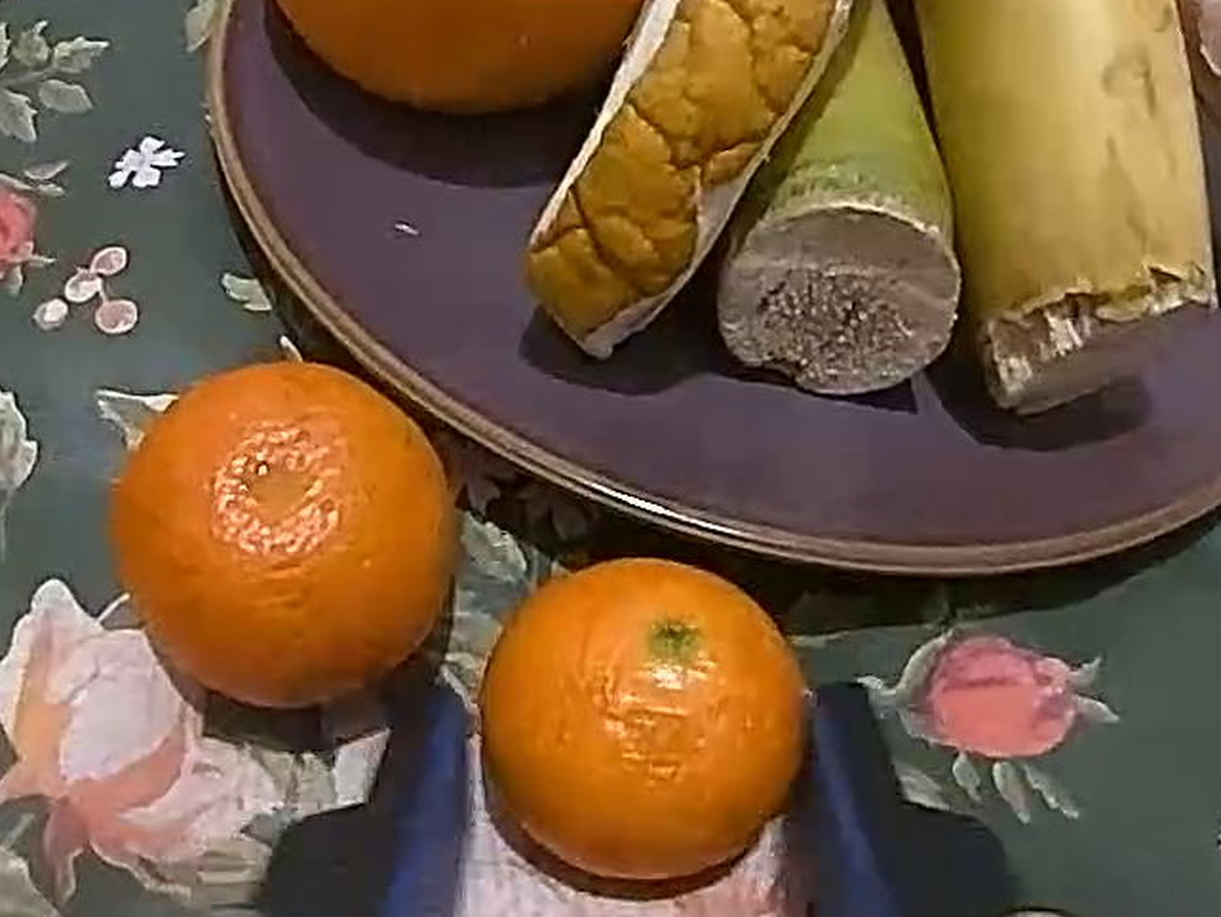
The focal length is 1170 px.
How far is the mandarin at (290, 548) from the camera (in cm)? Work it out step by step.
True span ≈ 3.5 cm
Endpoints: (233, 369), (337, 695)
Apparent span = √((337 - 233)² + (695 - 369)²) = 342 px
Distance = focal length × true span / apparent span = 1170 × 3.5 / 342 = 12.0 cm
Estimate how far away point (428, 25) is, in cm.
15.2
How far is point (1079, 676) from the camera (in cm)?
13.8
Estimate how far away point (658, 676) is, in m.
0.107
